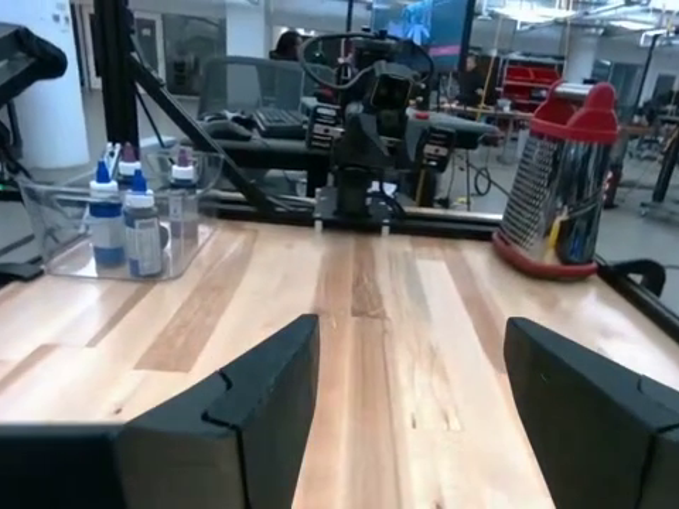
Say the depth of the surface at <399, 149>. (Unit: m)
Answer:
Depth: 0.527 m.
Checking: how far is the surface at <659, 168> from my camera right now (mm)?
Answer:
Somewhere near 4066 mm.
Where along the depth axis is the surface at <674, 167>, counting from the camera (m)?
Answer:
It's 3.830 m away.
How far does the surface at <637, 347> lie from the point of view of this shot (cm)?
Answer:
46.4 cm or so.
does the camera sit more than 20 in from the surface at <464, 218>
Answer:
yes
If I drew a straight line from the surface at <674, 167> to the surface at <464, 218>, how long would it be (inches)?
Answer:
My estimate is 163.0 in.
